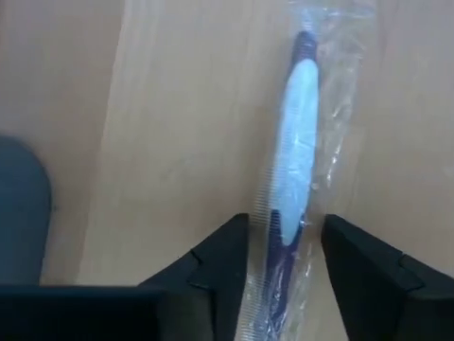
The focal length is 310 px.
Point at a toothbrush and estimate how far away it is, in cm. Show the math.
Position in the image: (297, 133)
Edge pixels: (270, 183), (310, 188)
Size in pixels = √((310 - 270)² + (188 - 183)²) = 40 px
Real size ≈ 1.2 cm
Distance from the camera = focal length · real size / size in pixels = 310 · 1.2 / 40 = 9.3 cm
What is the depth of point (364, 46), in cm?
9.5
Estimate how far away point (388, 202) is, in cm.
9.9
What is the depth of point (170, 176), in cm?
10.4
